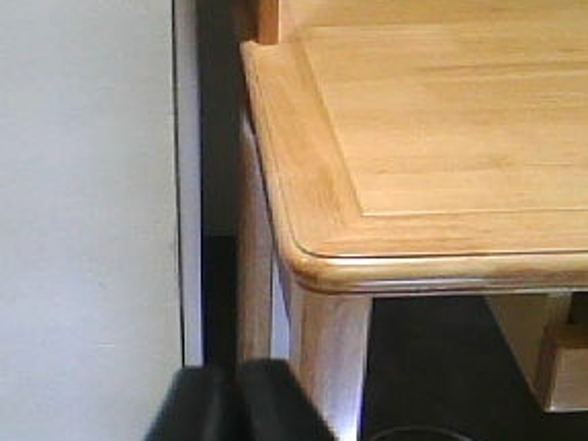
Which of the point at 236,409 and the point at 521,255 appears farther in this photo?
the point at 521,255

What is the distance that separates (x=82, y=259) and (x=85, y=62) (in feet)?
0.575

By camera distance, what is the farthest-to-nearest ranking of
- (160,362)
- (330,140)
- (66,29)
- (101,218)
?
(160,362)
(101,218)
(66,29)
(330,140)

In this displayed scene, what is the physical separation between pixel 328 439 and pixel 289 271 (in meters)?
0.430

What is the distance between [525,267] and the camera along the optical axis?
1.718 ft

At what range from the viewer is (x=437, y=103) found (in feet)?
2.224

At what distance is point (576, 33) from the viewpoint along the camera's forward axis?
0.795m

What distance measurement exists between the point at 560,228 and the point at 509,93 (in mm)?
173

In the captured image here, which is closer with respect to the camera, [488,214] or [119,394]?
[488,214]

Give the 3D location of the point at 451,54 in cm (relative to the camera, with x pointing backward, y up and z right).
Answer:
(-75.2, 12.2, 11.6)

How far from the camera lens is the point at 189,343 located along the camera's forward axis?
89.3 cm

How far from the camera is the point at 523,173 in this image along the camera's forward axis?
0.598 metres

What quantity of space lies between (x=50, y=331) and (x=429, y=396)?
32.00 inches

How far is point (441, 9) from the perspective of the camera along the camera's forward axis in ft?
2.749

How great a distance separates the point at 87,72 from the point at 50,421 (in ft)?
1.118

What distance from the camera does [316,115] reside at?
2.158 ft

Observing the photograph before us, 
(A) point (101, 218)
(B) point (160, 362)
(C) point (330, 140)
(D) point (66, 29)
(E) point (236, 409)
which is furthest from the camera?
(B) point (160, 362)

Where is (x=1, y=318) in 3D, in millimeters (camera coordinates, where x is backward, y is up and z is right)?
(-853, -84, -248)

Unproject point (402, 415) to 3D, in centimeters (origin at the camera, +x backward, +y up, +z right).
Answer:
(-151.0, -28.3, 15.7)

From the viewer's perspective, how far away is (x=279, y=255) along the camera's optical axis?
21.29 inches

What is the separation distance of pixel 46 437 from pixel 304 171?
46.2 centimetres

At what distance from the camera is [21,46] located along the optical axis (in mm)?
734

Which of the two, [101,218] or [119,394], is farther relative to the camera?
[119,394]
